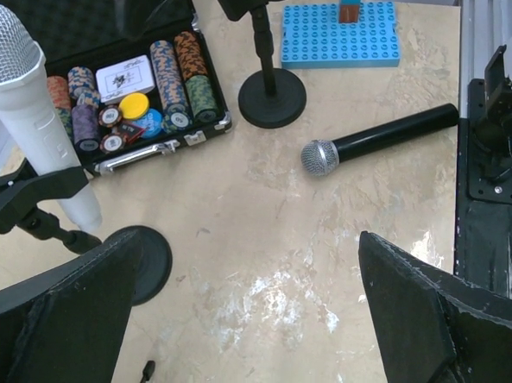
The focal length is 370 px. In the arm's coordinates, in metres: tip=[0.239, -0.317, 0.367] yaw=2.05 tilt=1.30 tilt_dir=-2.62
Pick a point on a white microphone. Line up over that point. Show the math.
White microphone: at (18, 107)
Spot straight below the gripper: (298, 323)
Offset right in the image ~ -0.159 m
Offset up in the image ~ 0.102 m
Image right, in the arm's axes = (cos(yaw), sin(yaw)) = (cos(2.05), sin(2.05)) = (-0.461, 0.887)
Image up, in the arm's axes = (-sin(yaw), cos(yaw)) = (-0.887, -0.461)
Move = offset right * image right + offset up * image up = -0.159 * (-0.461, 0.887) + 0.102 * (-0.887, -0.461) = (-0.017, -0.188) m
Target = tip + move = (0.239, -0.317) + (-0.017, -0.188) = (0.222, -0.505) m
Distance to move = sqrt((-0.017)**2 + (-0.188)**2) = 0.189 m
Lined up already (within 0.02 m)? 0.189 >= 0.02, so no
